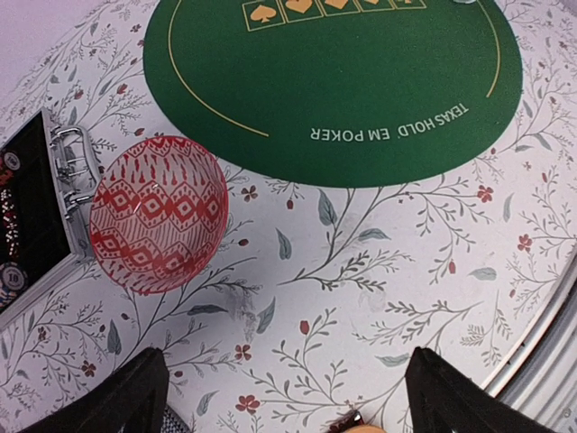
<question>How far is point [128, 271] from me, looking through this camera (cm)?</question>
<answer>21.0</answer>
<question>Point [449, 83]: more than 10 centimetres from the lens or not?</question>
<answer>yep</answer>
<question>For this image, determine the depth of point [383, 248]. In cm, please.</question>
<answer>24.0</answer>
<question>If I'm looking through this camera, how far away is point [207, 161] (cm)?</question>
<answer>21.5</answer>
